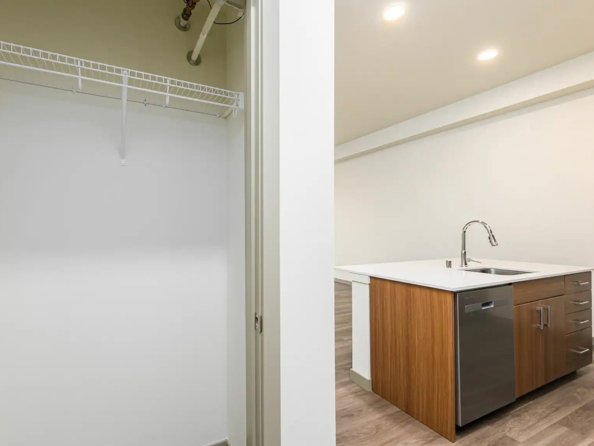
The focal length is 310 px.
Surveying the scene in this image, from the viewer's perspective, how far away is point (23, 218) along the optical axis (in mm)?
1178

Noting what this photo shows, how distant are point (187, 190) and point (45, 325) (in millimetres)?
841

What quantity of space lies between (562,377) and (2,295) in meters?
3.73

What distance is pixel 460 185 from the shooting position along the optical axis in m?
4.56

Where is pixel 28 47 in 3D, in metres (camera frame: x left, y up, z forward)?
(0.88, 0.57, 0.96)

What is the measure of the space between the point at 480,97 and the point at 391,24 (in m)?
2.09

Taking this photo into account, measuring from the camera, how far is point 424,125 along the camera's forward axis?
4.78 m

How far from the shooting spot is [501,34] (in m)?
2.84

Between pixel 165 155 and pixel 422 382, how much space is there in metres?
2.00

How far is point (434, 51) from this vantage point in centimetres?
305

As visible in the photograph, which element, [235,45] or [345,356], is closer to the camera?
[235,45]

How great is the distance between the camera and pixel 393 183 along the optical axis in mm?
5633

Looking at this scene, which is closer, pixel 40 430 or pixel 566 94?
pixel 40 430

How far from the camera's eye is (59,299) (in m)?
1.25

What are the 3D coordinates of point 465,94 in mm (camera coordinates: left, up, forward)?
(-2029, 1566, 4079)

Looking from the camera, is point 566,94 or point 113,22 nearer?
point 113,22

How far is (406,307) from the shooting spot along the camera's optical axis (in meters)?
2.09

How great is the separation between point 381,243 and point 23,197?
539 cm

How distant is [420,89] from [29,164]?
12.9ft

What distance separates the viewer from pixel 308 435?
45.7 inches

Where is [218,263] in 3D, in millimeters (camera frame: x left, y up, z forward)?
(424, -215, 1626)

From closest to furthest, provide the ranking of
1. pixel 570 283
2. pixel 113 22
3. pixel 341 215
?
1. pixel 113 22
2. pixel 570 283
3. pixel 341 215

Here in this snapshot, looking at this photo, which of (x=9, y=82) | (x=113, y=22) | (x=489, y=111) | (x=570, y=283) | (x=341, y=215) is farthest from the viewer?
(x=341, y=215)
